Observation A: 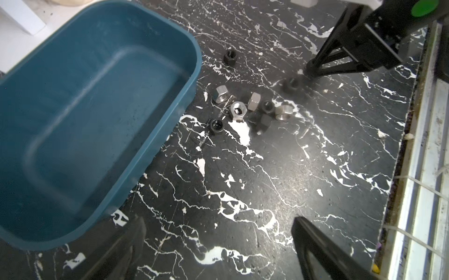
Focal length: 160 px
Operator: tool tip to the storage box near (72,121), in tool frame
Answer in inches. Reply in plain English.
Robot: Estimate: 8 inches to the left, 0 inches up and 5 inches forward.
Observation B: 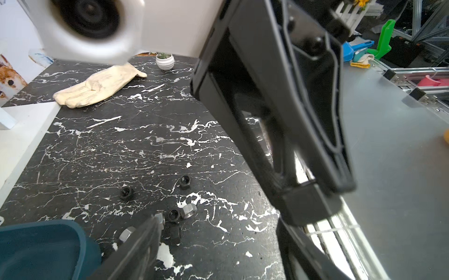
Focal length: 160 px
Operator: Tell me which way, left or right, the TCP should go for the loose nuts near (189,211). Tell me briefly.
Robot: The loose nuts near (189,211)? left.
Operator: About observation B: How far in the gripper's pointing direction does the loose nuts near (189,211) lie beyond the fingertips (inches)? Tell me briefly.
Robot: Around 4 inches to go.
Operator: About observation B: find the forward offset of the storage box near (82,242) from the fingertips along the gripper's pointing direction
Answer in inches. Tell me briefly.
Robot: 2 inches forward.
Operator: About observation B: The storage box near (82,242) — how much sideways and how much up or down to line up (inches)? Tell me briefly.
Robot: 6 inches to the left and 4 inches down, roughly.
